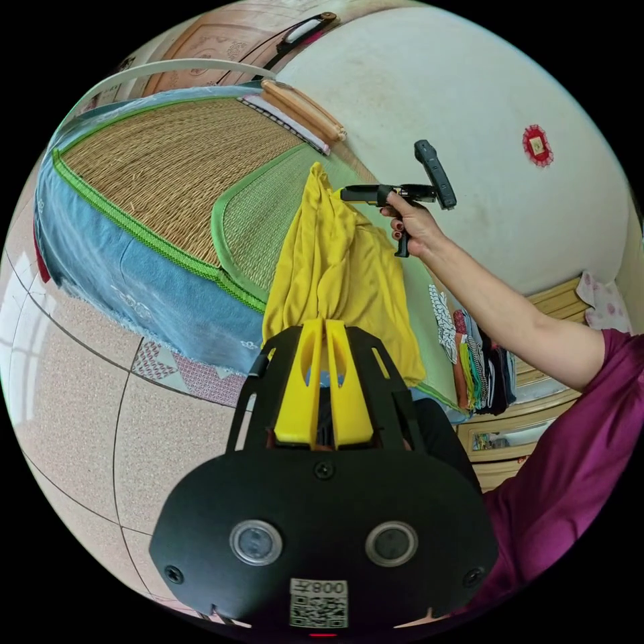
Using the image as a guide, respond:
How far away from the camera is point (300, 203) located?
0.326m

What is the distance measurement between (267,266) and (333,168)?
0.575 metres

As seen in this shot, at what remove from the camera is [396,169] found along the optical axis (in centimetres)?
82.0

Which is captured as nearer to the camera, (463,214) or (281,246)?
(281,246)

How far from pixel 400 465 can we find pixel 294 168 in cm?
53.7

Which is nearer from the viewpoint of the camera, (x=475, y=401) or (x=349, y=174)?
(x=349, y=174)

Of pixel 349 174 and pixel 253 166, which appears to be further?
pixel 349 174

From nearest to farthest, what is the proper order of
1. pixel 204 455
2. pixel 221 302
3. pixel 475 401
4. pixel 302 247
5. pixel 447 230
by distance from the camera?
pixel 221 302 < pixel 302 247 < pixel 204 455 < pixel 475 401 < pixel 447 230

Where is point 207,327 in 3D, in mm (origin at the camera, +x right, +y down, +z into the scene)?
(-154, 0, 217)

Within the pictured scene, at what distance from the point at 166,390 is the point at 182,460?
0.282 meters

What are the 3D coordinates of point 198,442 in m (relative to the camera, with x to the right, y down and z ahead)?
(-0.497, 0.447, 0.552)

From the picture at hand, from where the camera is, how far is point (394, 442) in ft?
0.190

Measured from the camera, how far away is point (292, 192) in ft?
1.050

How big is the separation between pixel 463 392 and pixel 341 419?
120.1 centimetres

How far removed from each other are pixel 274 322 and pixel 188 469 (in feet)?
2.616

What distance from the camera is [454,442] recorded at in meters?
0.391

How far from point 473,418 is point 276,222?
224.3cm

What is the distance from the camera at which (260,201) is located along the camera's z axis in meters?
0.251

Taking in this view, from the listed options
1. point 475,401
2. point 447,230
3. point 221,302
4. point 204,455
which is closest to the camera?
point 221,302

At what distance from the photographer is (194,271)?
0.530ft

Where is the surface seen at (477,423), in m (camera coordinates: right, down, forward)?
(1.528, 0.965, 1.375)

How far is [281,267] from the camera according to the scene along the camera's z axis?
229 millimetres

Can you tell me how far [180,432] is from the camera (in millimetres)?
516
